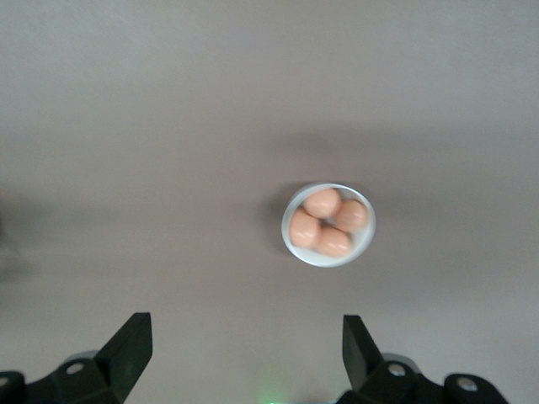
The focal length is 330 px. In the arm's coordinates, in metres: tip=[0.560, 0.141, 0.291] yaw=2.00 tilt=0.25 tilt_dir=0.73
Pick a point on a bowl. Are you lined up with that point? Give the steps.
Bowl: pixel (362, 237)
Going straight down, the gripper lands at: (244, 171)
Gap right in the image ≈ 0.161 m
Gap up in the image ≈ -0.092 m
Image right, in the arm's axes = (cos(yaw), sin(yaw)) = (cos(2.00), sin(2.00)) = (-0.416, 0.909)
Image up, in the arm's axes = (-sin(yaw), cos(yaw)) = (-0.909, -0.416)
Move = gap right × image right + gap up × image up = 0.161 × (-0.416, 0.909) + (-0.092) × (-0.909, -0.416) = (0.017, 0.185) m
New position = tip + move = (0.560, 0.141) + (0.017, 0.185) = (0.577, 0.326) m
Distance to move = √(0.017² + 0.185²) = 0.186 m
Lined up (within 0.02 m)? 0.186 ≥ 0.02, so no
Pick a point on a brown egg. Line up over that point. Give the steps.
Brown egg: pixel (321, 205)
Going straight down, the gripper lands at: (244, 171)
Gap right in the image ≈ 0.096 m
Gap up in the image ≈ -0.036 m
Image right, in the arm's axes = (cos(yaw), sin(yaw)) = (cos(2.00), sin(2.00)) = (-0.416, 0.909)
Image up, in the arm's axes = (-sin(yaw), cos(yaw)) = (-0.909, -0.416)
Move = gap right × image right + gap up × image up = 0.096 × (-0.416, 0.909) + (-0.036) × (-0.909, -0.416) = (-0.007, 0.102) m
New position = tip + move = (0.560, 0.141) + (-0.007, 0.102) = (0.553, 0.243) m
Distance to move = √((-0.007)² + 0.102²) = 0.102 m
Lined up before the move (within 0.02 m)? 0.102 ≥ 0.02, so no
